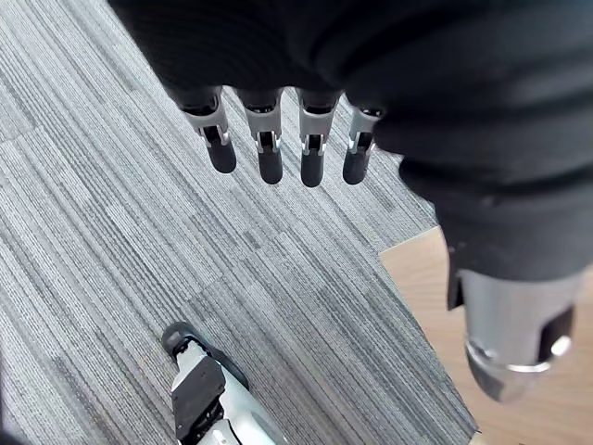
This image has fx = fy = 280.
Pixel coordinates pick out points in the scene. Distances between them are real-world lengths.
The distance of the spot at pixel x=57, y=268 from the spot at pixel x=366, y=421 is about 63.9 cm.
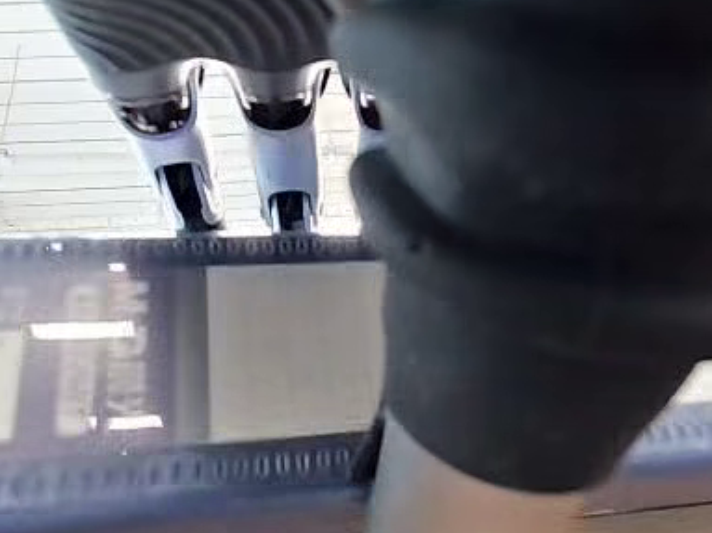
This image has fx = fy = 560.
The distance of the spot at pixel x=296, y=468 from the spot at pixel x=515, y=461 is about 5.2 cm.
